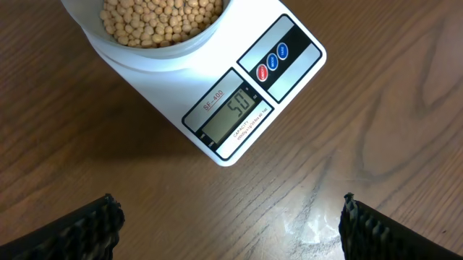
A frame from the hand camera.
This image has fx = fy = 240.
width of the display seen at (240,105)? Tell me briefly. The display seen at (240,105) measures 19 mm across.
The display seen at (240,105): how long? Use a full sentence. In real life, the display seen at (240,105) is about 51 mm long.
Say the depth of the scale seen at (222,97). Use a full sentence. Judging by eye, the scale seen at (222,97) is 212 mm from the camera.
